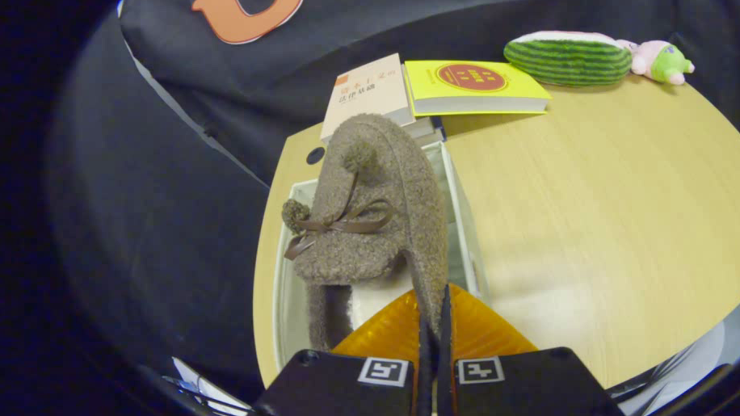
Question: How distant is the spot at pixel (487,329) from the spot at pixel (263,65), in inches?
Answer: 31.7 in.

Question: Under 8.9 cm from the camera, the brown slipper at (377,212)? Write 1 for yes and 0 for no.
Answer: 0

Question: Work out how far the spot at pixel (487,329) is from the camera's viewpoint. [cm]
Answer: 8.9 cm.

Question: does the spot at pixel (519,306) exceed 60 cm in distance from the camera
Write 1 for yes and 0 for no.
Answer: 0

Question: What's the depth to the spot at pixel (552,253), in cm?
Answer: 27.1 cm.

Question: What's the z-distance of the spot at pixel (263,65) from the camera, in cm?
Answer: 59.0 cm.

